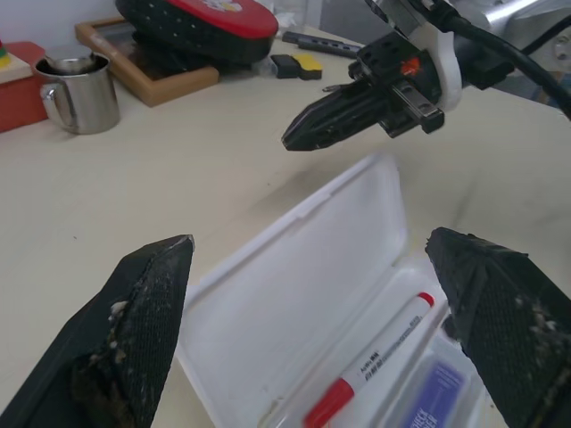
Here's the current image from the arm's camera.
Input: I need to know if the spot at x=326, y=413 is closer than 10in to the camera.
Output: Yep.
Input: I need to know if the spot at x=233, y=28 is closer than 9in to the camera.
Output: Nope.
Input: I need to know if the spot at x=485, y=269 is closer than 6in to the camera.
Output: Yep.
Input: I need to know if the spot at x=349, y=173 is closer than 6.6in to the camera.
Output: Nope.
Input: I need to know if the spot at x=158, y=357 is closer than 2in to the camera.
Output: Nope.
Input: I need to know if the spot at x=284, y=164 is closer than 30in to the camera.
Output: Yep.
